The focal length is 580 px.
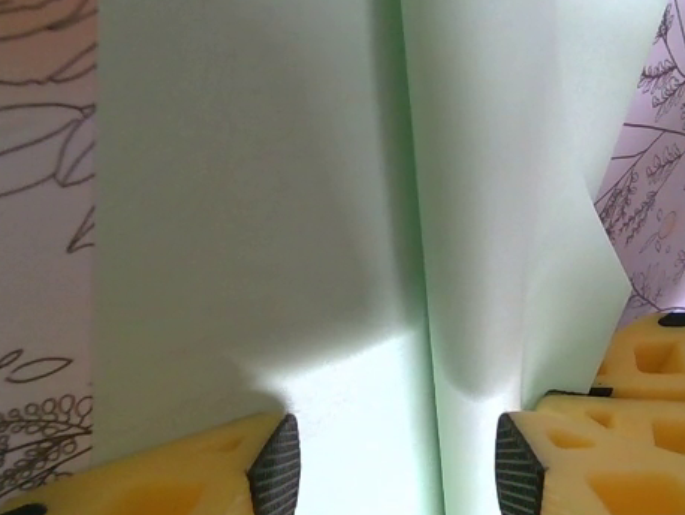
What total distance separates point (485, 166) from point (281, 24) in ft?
0.129

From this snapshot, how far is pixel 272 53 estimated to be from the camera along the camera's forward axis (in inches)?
2.64

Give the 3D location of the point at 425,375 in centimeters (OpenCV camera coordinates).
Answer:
(1.7, 2.3, 11.6)

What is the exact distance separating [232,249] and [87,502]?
0.107 ft

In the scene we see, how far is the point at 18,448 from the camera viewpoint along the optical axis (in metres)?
0.070

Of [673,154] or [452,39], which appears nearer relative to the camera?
[452,39]

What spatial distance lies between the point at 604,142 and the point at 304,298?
0.253ft

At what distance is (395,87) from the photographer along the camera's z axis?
0.264ft

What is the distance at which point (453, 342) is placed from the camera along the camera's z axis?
0.106 meters

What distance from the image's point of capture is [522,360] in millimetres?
115

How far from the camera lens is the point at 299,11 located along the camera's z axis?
0.219 feet

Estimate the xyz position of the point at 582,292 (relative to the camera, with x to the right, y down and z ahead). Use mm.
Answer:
(51, 8, 122)

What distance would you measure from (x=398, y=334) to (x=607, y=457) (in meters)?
0.042

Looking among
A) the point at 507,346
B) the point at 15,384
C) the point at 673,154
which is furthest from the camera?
the point at 673,154

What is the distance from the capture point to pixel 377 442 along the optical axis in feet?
0.377

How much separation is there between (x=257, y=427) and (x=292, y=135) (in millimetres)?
42

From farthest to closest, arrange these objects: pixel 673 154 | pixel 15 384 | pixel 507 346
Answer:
pixel 673 154 > pixel 507 346 > pixel 15 384

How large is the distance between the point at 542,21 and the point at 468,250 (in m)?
0.038

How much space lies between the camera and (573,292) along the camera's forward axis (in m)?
0.121

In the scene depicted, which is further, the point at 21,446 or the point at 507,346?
the point at 507,346

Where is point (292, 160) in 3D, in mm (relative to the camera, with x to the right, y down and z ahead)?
(-6, -12, 75)

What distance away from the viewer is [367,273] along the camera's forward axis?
9.3 centimetres
